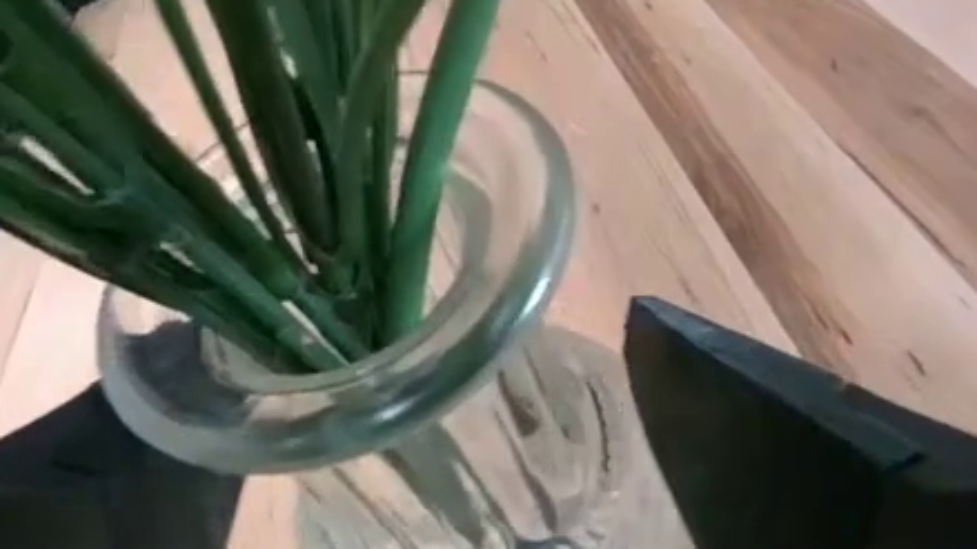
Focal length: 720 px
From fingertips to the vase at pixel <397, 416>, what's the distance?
3 centimeters
